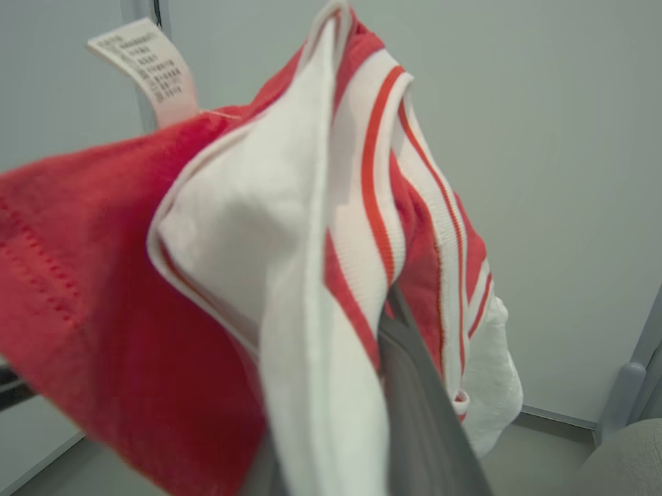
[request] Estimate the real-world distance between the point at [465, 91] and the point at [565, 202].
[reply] About 25.0 centimetres
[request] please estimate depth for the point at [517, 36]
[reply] About 49.2 centimetres
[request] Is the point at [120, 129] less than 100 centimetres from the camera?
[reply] Yep
